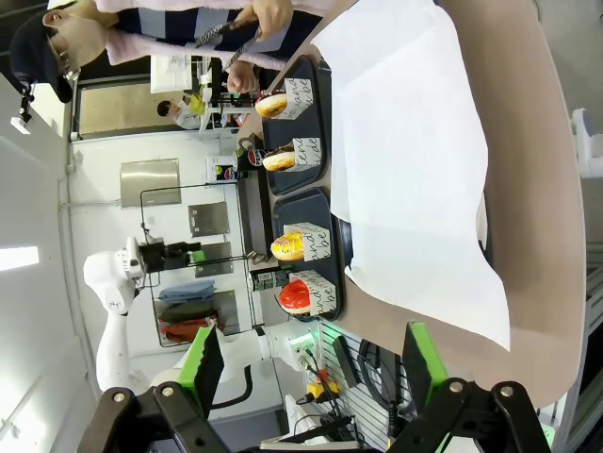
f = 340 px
[request] At what distance from the camera does the spot at pixel (323, 133) appear?
A: 948 mm
B: 614 mm
C: 1462 mm
[reply] B
[request] Is the spot at pixel (296, 269) nearer the camera than the spot at pixel (169, 141) is?
A: Yes
B: No
[reply] A
[request] Is the spot at pixel (134, 155) in front of the spot at pixel (339, 103), as seen from the camera?
A: No
B: Yes
[reply] A
[request] From this vantage point, how far off is the spot at pixel (484, 39)?
A: 438 mm
B: 274 mm
[reply] B
[request] Distance of the spot at pixel (321, 287) from the lens?
A: 1365 mm
B: 312 mm
C: 653 mm
D: 149 mm
[reply] C
[request] Report the point-to-point distance between the spot at pixel (169, 141) and the spot at pixel (339, 103).
A: 7303 mm
B: 5096 mm
C: 3556 mm
D: 2482 mm
[reply] D
